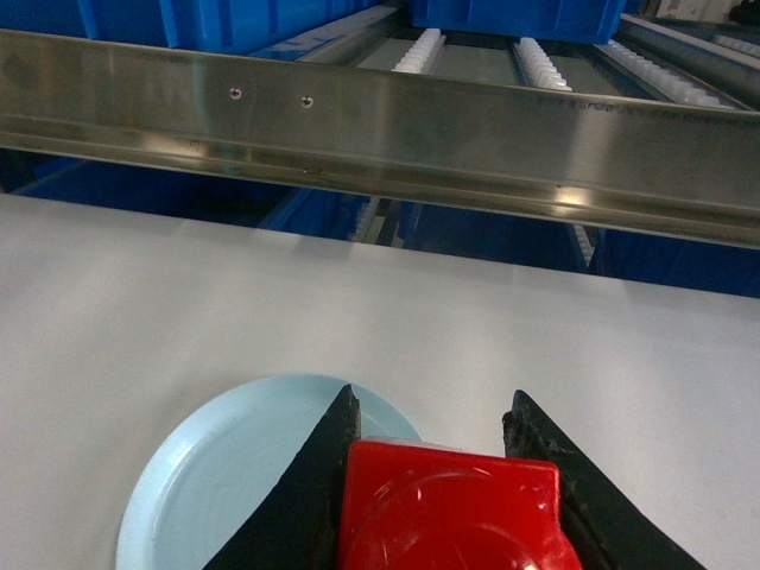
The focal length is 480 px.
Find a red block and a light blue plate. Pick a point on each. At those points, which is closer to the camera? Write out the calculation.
Red block: at (451, 511), depth ≈ 6.4 cm
Light blue plate: at (201, 474), depth ≈ 29.9 cm
Compare the depths: 6.4 < 29.9
Closer to the camera: red block
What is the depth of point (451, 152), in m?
0.363
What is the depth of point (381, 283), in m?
0.440
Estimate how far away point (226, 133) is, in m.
0.382
